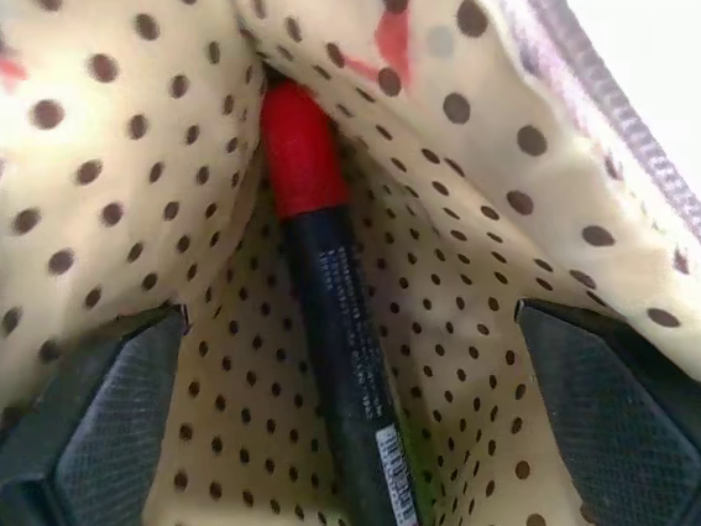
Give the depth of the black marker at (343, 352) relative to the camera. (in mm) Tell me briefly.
Looks like 122 millimeters.

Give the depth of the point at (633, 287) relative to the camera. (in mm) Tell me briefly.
Looks like 68 millimeters.

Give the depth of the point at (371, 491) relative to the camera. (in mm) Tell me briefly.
Looks like 126 millimeters.

